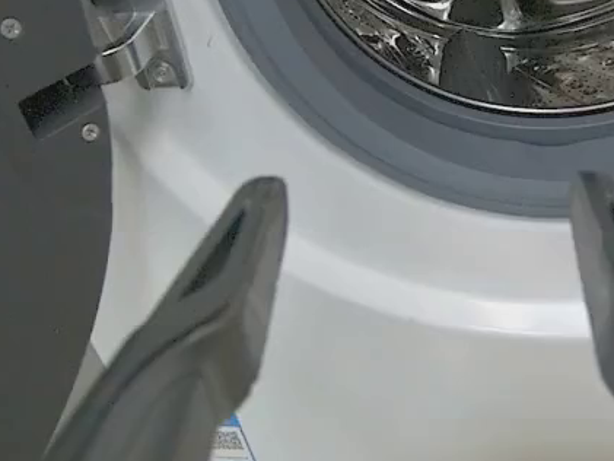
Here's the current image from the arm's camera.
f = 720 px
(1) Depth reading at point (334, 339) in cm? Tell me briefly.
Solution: The camera is separated from point (334, 339) by 46.4cm.
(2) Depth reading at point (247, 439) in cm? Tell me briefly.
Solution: The camera is separated from point (247, 439) by 56.3cm.
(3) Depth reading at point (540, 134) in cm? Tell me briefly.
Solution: The camera is separated from point (540, 134) by 41.9cm.
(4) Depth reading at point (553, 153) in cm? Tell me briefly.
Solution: The camera is separated from point (553, 153) by 40.0cm.
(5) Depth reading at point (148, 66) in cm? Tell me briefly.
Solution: The camera is separated from point (148, 66) by 36.4cm.
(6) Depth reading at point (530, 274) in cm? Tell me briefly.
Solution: The camera is separated from point (530, 274) by 41.8cm.
